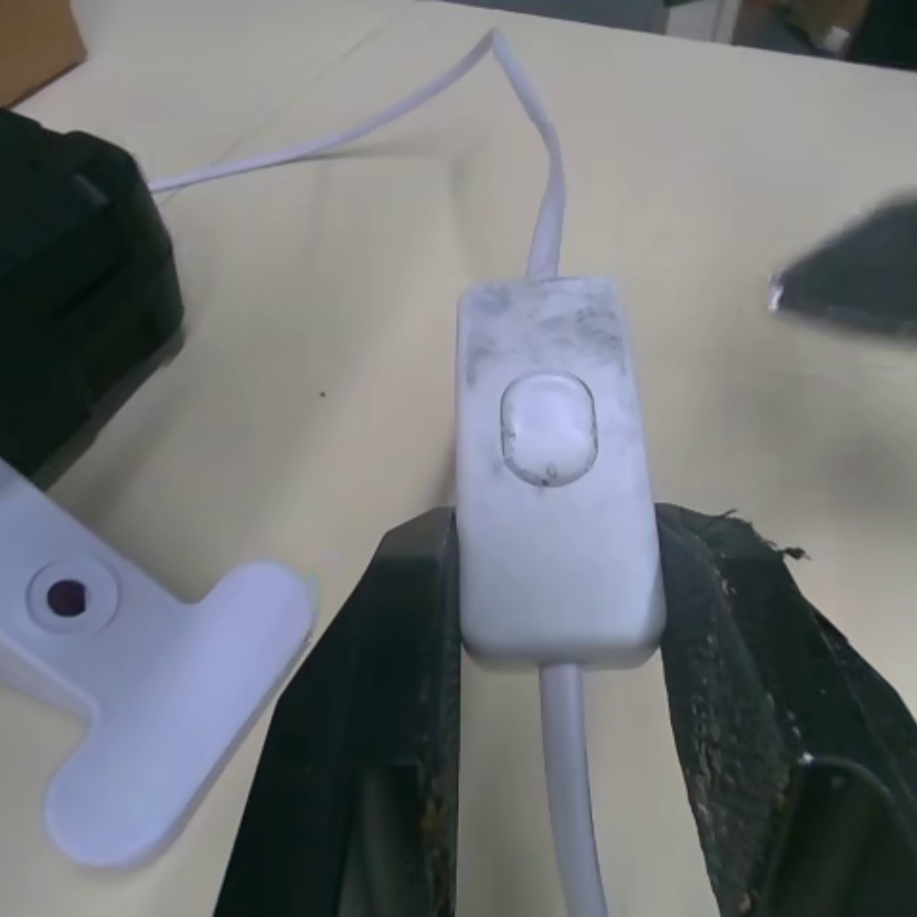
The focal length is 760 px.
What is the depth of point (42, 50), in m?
0.38
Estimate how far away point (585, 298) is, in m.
0.11
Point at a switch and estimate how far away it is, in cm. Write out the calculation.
Pixel: (558, 476)
Endpoints: (499, 428), (597, 428)
Size in the image = 597 - 499 = 98 px
Real size ≈ 1.2 cm
Distance = focal length · real size / size in the image = 760 · 1.2 / 98 = 9.3 cm
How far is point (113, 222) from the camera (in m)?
0.21
